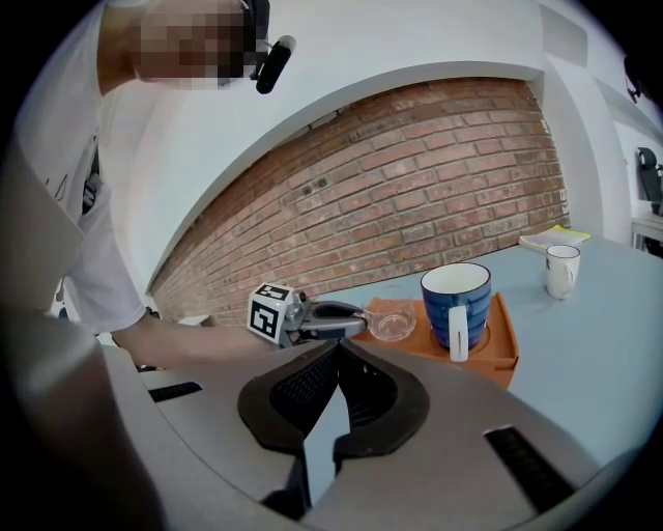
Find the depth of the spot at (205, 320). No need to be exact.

around 123 centimetres

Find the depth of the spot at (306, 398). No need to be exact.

around 7 centimetres

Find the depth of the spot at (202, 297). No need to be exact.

around 111 centimetres

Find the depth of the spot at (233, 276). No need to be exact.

around 87 centimetres

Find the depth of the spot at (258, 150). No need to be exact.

around 50 centimetres

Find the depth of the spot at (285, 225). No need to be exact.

around 66 centimetres

